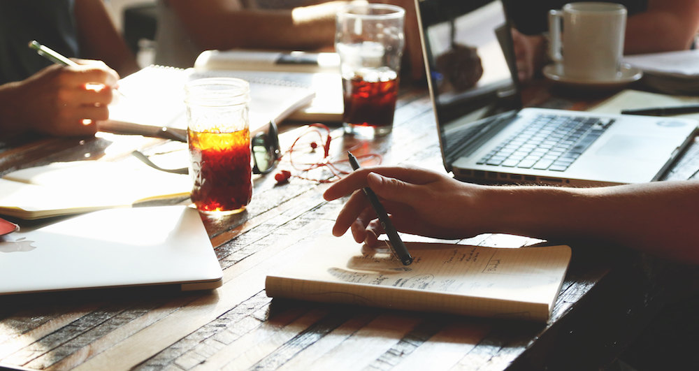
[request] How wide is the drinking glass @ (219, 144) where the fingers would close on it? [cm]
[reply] 5.6cm.
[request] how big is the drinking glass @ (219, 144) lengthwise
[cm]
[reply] 12.7cm.
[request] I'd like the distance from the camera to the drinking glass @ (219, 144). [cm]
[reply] 98.0cm.
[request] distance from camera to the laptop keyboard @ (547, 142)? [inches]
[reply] 45.2in.
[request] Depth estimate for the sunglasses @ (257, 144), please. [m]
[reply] 1.096m.
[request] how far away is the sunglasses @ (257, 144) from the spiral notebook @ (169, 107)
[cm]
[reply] 21.5cm.
